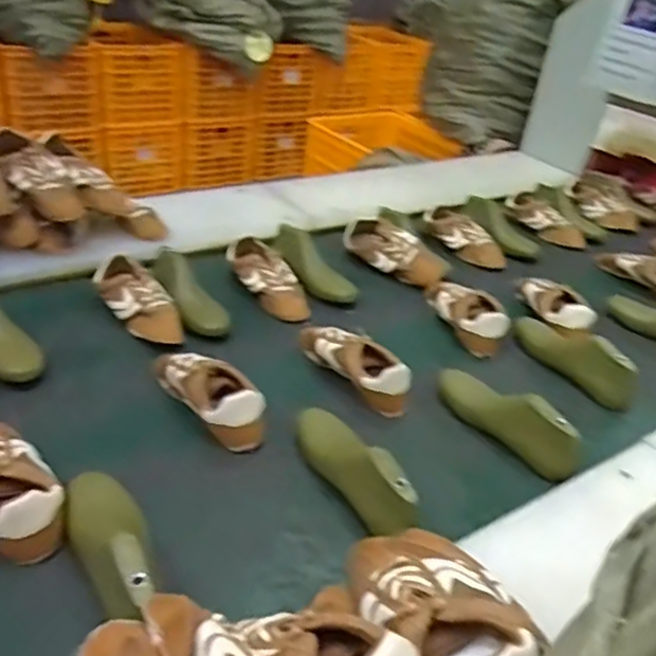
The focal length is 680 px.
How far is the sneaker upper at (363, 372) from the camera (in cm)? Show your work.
Endpoints: (301, 329), (405, 410)
Real size ~ 21.3 cm
Size in the image = sqrt((405 - 301)**2 + (410 - 329)**2) = 132 px
Depth = focal length * real size / size in the image = 680 * 21.3 / 132 = 109.7 cm
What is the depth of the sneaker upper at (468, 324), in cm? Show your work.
Endpoints: (439, 281), (496, 353)
Real size ~ 17.3 cm
Size in the image = sqrt((496 - 439)**2 + (353 - 281)**2) = 92 px
Depth = focal length * real size / size in the image = 680 * 17.3 / 92 = 127.9 cm
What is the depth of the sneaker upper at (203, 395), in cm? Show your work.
Endpoints: (164, 354), (260, 446)
Real size ~ 19.3 cm
Size in the image = sqrt((260 - 164)**2 + (446 - 354)**2) = 133 px
Depth = focal length * real size / size in the image = 680 * 19.3 / 133 = 98.7 cm
